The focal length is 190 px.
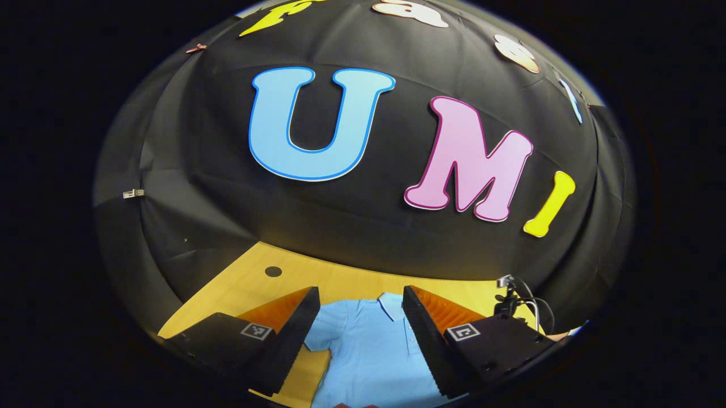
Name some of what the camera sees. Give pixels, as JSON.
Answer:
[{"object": "person", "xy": [573, 330]}, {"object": "shirt", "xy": [368, 351]}]

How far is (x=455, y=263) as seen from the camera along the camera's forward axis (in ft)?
1.78

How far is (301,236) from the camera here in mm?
541

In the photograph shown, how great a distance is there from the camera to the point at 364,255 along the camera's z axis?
1.828ft

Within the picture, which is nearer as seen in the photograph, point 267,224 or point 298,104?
point 298,104

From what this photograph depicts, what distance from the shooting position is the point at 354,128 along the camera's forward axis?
1.129 ft

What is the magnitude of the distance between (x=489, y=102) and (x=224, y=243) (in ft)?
3.19

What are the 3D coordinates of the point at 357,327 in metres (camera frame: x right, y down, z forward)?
(-0.012, 0.326, 0.350)

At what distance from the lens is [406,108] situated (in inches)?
12.83

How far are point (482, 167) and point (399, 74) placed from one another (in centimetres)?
31.6

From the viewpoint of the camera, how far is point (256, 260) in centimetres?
52.7

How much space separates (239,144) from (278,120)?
145mm

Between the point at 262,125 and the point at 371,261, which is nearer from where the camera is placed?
the point at 262,125

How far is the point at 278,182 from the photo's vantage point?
16.67 inches

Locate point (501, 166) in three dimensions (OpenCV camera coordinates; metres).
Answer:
(0.358, -0.124, 0.355)

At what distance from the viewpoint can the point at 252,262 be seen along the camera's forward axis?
50.9cm

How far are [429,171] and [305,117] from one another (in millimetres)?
310

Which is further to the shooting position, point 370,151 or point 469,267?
point 469,267
